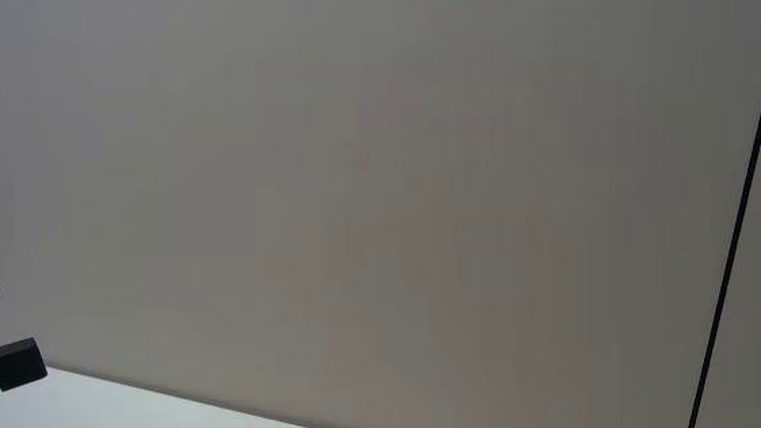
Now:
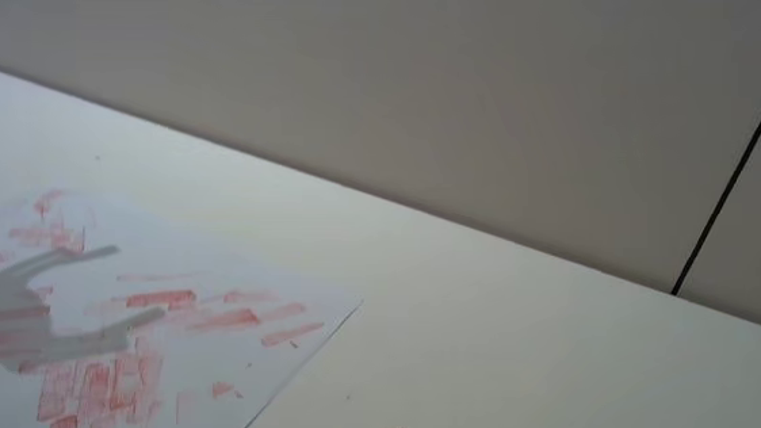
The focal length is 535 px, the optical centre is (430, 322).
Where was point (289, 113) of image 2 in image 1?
[278, 373]
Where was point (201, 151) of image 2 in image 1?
[196, 415]
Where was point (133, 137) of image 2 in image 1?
[132, 410]
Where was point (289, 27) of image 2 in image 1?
[275, 304]
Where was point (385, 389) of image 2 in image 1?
out of view
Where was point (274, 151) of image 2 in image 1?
[266, 407]
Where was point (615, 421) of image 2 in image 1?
out of view
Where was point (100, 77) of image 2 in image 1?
[105, 356]
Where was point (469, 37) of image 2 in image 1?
[434, 300]
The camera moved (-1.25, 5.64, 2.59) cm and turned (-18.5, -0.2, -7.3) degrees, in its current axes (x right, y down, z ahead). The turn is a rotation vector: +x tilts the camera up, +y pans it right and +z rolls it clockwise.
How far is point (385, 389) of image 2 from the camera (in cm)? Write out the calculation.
In image 1: out of view, so can't triangulate
Estimated depth: about 33.1 cm
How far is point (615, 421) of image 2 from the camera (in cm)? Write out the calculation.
In image 1: out of view, so can't triangulate
Estimated depth: about 33.8 cm
